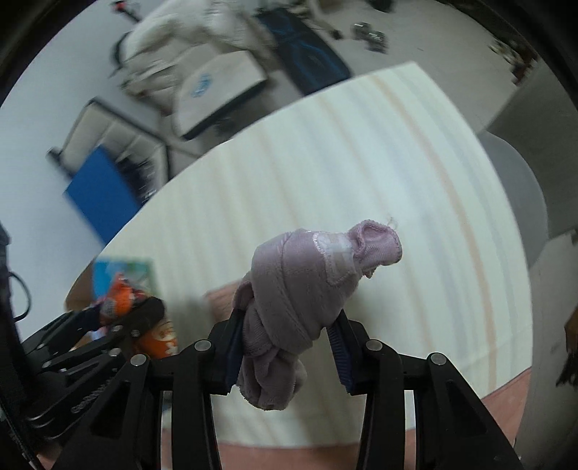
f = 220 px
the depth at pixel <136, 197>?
About 73.5 centimeters
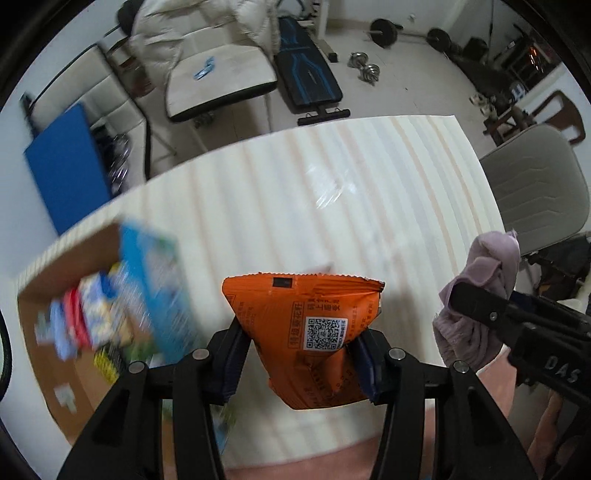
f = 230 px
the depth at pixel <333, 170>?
About 29.4 centimeters
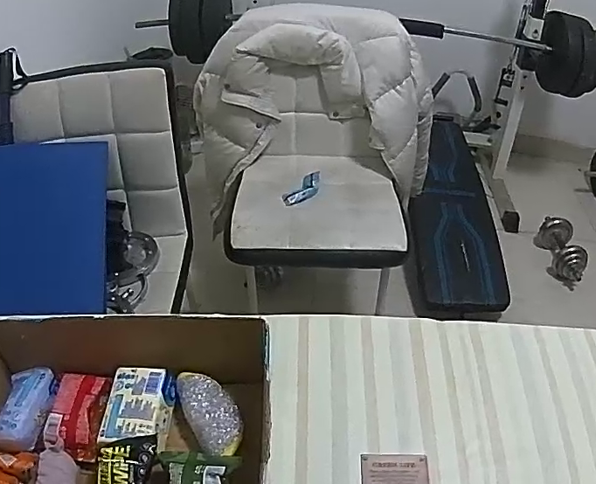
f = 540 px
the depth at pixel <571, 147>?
About 239.6 centimeters
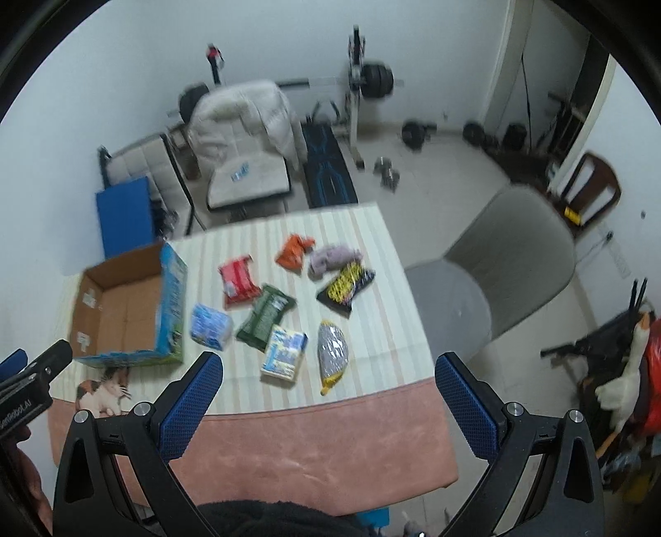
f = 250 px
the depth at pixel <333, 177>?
About 161.0 centimeters
